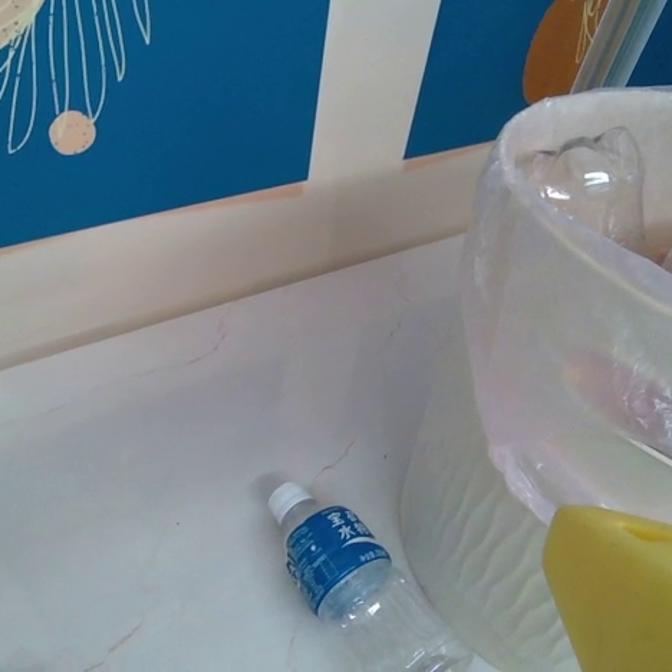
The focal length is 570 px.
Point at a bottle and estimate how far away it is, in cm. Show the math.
Position in the image: (351, 585)
Edge pixels: (320, 618), (391, 564)
Apparent size = √((391 - 320)² + (618 - 564)²) = 89 px
Real size ≈ 5.7 cm
Depth = focal length × real size / apparent size = 570 × 5.7 / 89 = 36.5 cm
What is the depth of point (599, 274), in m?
0.185
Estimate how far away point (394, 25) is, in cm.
51.3
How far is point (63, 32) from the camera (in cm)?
39.3
